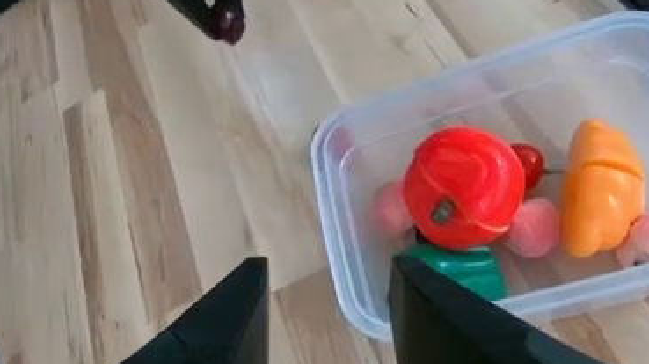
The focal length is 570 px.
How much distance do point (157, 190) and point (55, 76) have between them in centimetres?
20.1

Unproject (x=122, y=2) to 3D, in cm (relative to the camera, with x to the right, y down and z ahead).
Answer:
(-20.0, -17.7, 54.8)

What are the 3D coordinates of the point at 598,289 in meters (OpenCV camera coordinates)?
(0.105, 0.041, 0.226)

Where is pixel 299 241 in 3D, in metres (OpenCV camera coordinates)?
(-0.016, 0.038, 0.366)

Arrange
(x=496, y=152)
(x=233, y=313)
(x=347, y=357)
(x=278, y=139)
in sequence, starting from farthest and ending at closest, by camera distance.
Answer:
(x=278, y=139) > (x=347, y=357) > (x=496, y=152) > (x=233, y=313)

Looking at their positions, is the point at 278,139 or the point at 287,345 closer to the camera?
the point at 287,345

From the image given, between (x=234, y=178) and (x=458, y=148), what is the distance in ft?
0.592

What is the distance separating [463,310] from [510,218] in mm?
208

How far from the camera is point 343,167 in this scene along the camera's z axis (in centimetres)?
28.8

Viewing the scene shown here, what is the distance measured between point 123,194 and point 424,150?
25.3 cm

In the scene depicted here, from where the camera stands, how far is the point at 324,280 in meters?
0.349

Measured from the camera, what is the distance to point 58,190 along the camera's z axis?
45.5 centimetres

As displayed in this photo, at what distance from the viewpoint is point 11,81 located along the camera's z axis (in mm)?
548

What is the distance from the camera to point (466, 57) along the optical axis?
39.3 centimetres

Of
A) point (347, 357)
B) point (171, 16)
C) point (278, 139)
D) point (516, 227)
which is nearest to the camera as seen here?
point (516, 227)

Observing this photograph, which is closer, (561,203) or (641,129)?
(561,203)

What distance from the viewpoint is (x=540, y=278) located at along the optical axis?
0.306 m

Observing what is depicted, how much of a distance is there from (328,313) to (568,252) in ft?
0.443

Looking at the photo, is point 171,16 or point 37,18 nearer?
point 171,16

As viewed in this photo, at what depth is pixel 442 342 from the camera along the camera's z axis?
0.080 metres

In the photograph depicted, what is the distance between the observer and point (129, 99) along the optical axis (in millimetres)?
479

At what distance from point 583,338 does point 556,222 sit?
0.192 ft

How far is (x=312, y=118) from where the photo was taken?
0.409m
